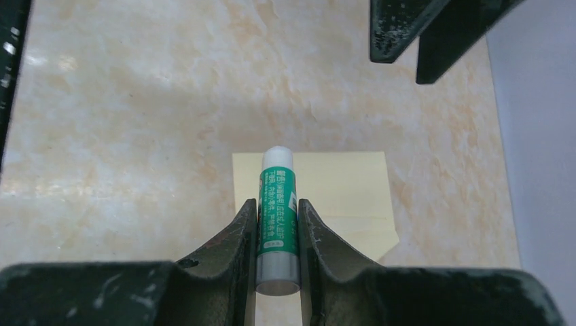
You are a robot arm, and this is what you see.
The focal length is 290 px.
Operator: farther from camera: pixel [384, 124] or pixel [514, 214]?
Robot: pixel [514, 214]
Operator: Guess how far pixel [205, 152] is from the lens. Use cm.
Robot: 32.7
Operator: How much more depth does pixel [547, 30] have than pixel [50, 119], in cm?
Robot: 23.4
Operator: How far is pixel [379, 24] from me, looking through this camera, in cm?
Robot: 13.3
